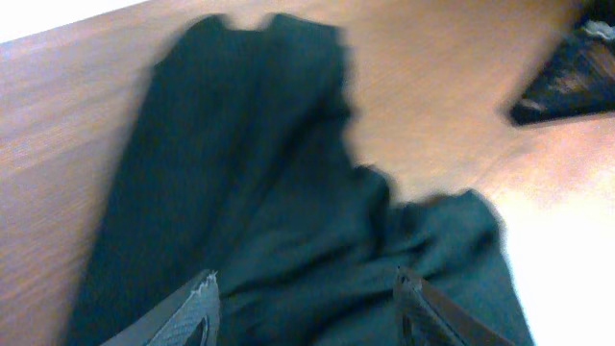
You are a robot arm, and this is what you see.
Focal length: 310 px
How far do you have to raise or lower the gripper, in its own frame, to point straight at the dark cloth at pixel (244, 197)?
Move the gripper 6.2 cm down.
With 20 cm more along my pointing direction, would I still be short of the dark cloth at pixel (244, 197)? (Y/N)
N.
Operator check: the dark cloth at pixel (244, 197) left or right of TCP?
The dark cloth at pixel (244, 197)? left.
